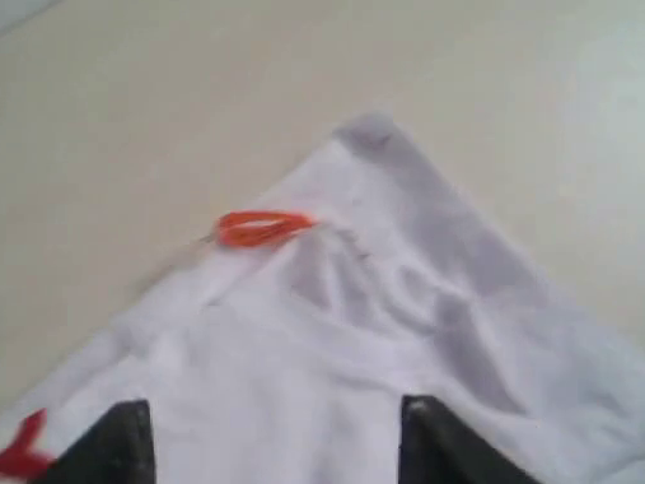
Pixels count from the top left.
In this image, the depth of the cloth @ (x=275, y=359) is roughly 29.7 cm.
